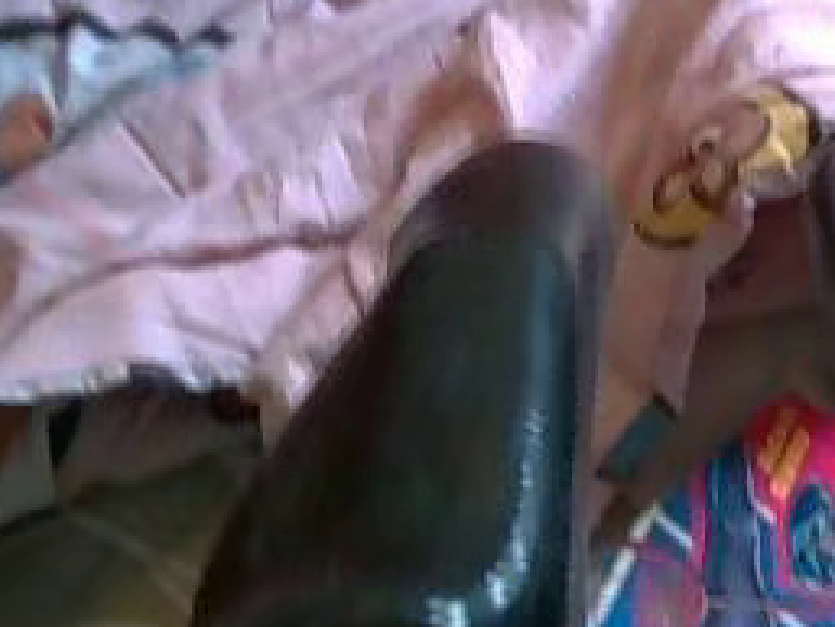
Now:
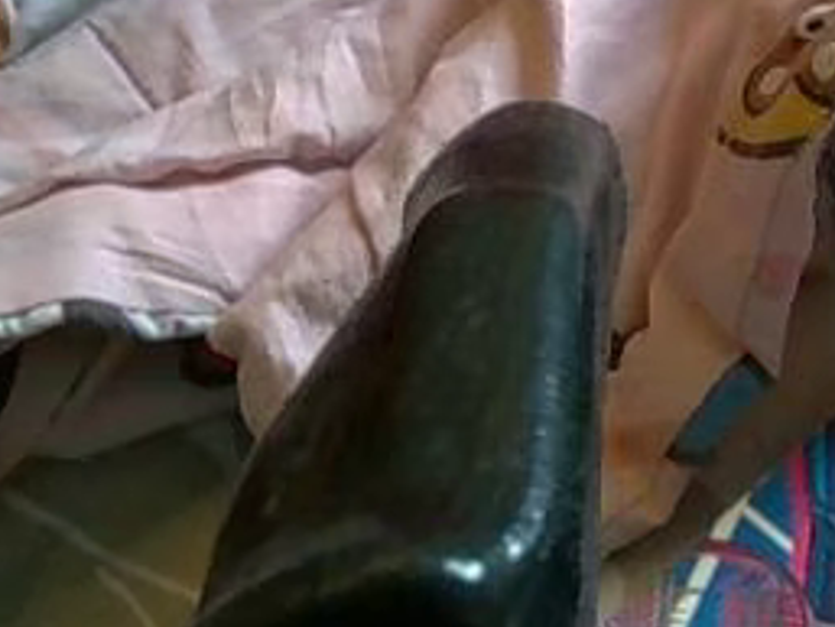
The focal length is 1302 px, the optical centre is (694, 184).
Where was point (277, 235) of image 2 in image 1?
[289, 304]
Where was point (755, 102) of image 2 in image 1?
[662, 203]
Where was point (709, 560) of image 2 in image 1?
[628, 555]
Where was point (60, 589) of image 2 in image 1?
[118, 586]
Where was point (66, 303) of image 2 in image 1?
[131, 366]
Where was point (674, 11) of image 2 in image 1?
[603, 116]
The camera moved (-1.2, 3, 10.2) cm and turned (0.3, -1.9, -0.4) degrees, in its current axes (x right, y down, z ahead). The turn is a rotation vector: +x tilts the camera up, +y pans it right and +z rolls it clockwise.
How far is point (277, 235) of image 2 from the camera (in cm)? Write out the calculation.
Same point in image 1: (289, 304)
Lens distortion: small
Corrected for the turn = (289, 304) rotated by (-0.3, 1.9, 0.4) degrees = (335, 307)
Disparity in y = 307 - 235 = 72 px
Pixels from centre = 307 - 184 = 123 px
Depth = (focal length * move down - pixels from centre * move ahead) / disparity = (1302 * 3 - 123 * 10.2) / 72 = (3906 - 1254.6) / 72 = 2651.4 / 72 = 36.8 cm
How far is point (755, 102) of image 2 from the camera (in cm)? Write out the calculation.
Same point in image 1: (662, 203)
Lens distortion: small
Corrected for the turn = (662, 203) rotated by (-0.3, 1.9, 0.4) degrees = (705, 210)
Disparity in y = 210 - 102 = 108 px
Pixels from centre = 210 - 184 = 26 px
Depth = (focal length * move down - pixels from centre * move ahead) / disparity = (1302 * 3 - 26 * 10.2) / 108 = (3906 - 265.2) / 108 = 3640.8 / 108 = 33.7 cm
